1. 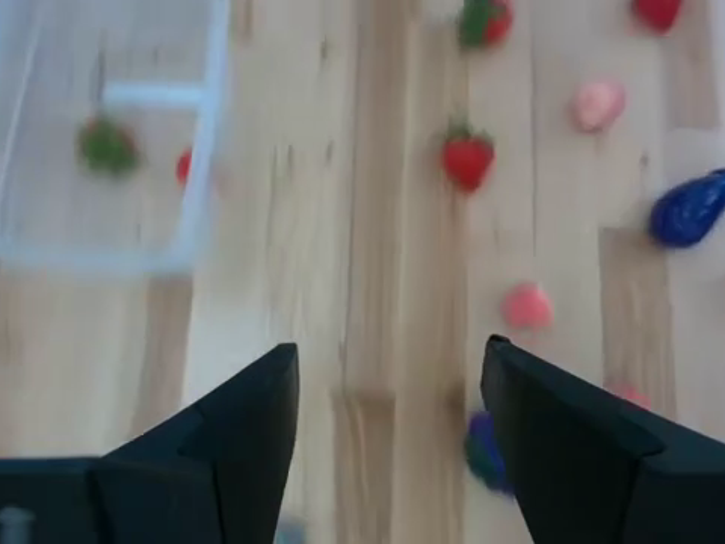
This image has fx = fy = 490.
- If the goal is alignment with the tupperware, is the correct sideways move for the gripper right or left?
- left
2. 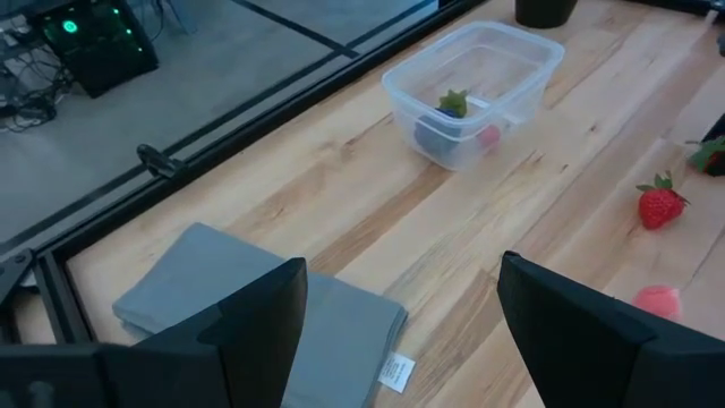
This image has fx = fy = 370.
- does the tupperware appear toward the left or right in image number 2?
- right
